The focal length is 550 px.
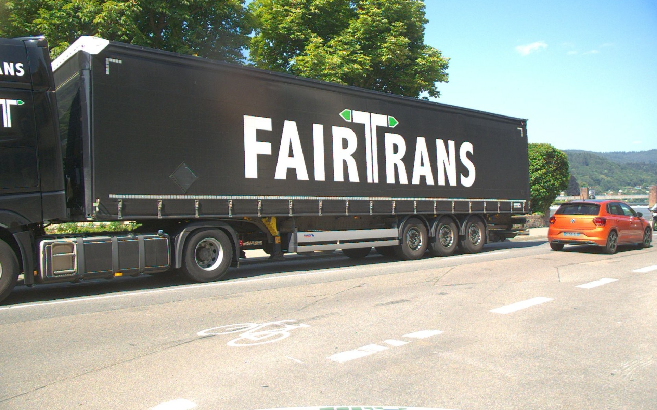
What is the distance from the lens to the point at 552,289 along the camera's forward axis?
9178 mm

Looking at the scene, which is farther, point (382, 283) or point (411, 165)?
point (411, 165)

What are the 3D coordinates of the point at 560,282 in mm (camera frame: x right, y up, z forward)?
(4070, -1382, 9925)

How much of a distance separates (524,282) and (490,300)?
6.29 feet

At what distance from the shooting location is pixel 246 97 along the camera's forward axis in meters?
10.9

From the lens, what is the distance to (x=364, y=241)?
15.8 metres

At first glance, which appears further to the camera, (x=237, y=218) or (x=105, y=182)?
(x=237, y=218)

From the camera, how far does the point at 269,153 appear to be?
11.3 meters

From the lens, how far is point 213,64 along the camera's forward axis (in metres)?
10.5

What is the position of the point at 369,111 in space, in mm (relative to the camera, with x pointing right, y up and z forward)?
(848, 2069, 13213)

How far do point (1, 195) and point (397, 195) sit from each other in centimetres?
845

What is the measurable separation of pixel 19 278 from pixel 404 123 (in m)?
9.20

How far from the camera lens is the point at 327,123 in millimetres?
12354

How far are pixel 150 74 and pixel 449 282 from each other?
635cm

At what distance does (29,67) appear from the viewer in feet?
27.9

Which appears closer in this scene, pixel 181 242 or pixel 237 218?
pixel 181 242

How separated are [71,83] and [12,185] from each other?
7.76ft

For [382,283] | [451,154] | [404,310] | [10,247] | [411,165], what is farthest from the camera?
[451,154]

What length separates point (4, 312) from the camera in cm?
752

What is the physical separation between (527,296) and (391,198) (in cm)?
549

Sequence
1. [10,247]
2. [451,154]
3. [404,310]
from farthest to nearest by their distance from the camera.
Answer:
[451,154]
[10,247]
[404,310]

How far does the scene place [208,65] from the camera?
1048cm

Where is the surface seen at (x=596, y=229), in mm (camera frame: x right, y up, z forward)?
(6939, -696, 14577)
